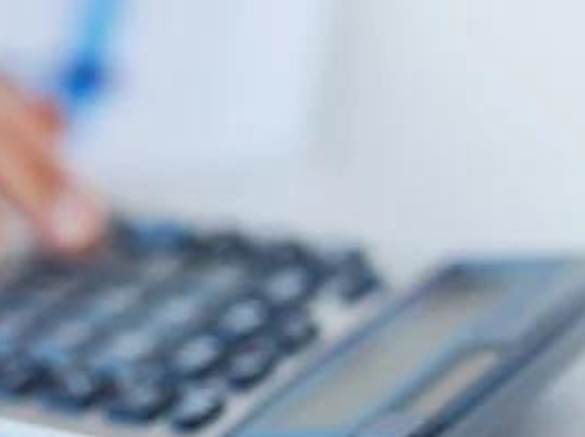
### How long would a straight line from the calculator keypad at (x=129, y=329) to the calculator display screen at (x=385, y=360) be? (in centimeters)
Close to 6.7 cm.

